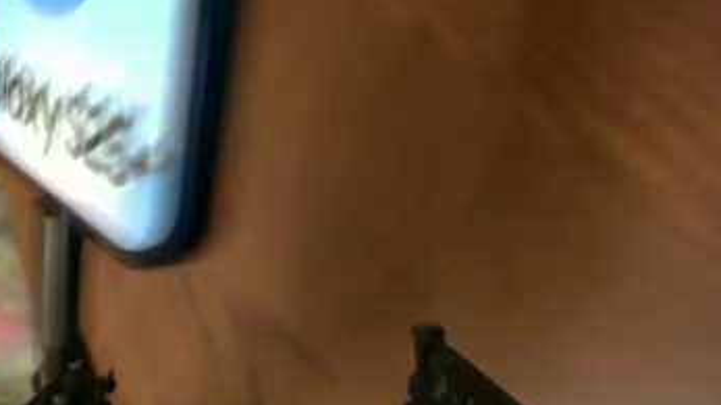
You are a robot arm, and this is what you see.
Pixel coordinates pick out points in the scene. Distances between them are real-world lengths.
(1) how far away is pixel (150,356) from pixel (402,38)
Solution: 30.3 cm
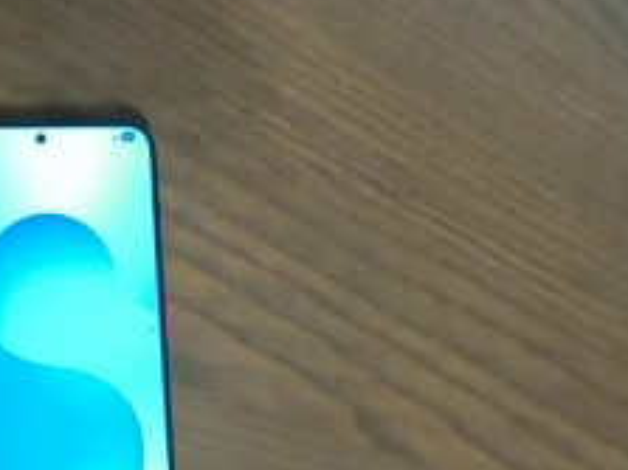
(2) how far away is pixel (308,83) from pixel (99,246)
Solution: 10.2 cm
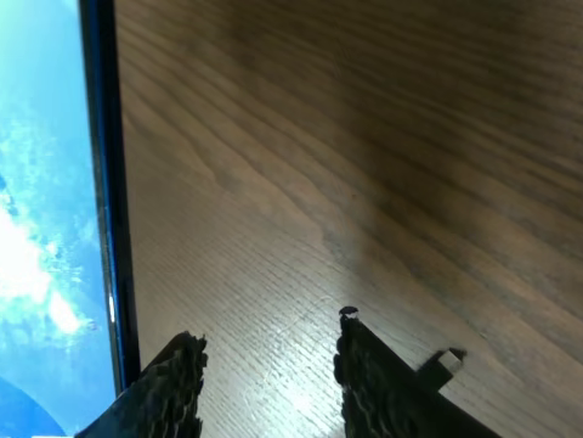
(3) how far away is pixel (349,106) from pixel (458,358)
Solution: 13.4 cm
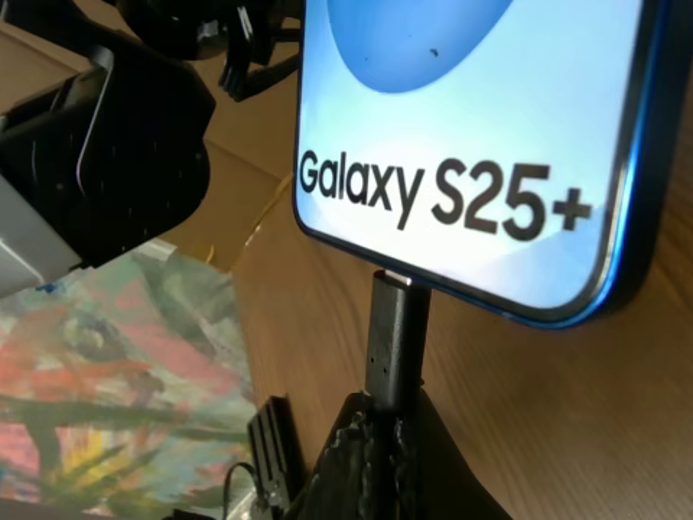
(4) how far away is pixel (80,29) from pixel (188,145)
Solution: 4.9 cm
